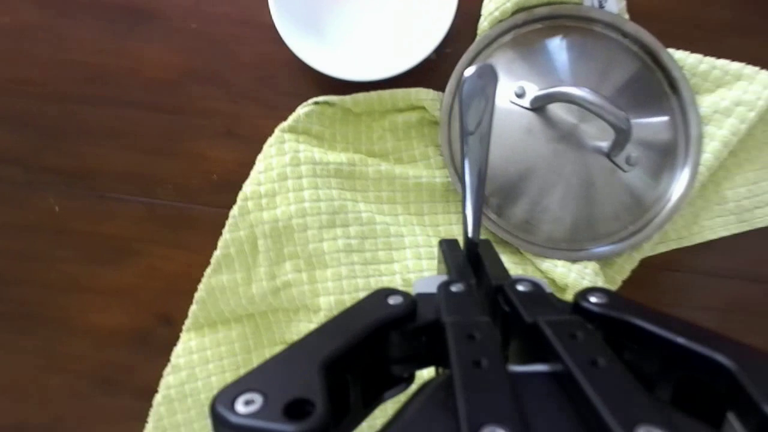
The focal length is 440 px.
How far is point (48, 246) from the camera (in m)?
0.34
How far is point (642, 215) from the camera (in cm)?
32.5
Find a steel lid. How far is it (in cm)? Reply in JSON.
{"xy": [570, 132], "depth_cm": 32.6}
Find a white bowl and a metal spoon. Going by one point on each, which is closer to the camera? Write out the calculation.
White bowl: pixel (363, 36), depth ≈ 33.6 cm
Metal spoon: pixel (476, 132), depth ≈ 15.7 cm
Comparison: 15.7 < 33.6
Closer to the camera: metal spoon
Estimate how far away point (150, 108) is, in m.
0.35
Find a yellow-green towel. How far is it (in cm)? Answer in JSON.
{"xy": [336, 210], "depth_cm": 31.1}
